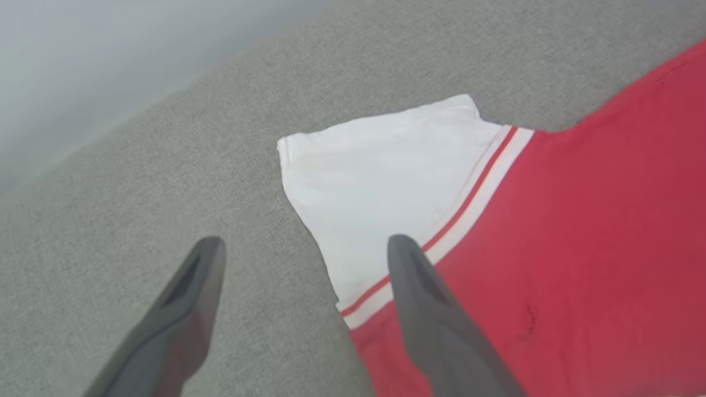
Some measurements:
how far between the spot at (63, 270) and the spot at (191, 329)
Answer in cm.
26.0 cm
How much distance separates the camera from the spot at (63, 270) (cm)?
27.2 cm
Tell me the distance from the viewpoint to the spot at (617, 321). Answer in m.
0.238 m
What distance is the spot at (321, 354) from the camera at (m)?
0.236 m
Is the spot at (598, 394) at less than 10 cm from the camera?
no
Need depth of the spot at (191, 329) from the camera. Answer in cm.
7.8 cm
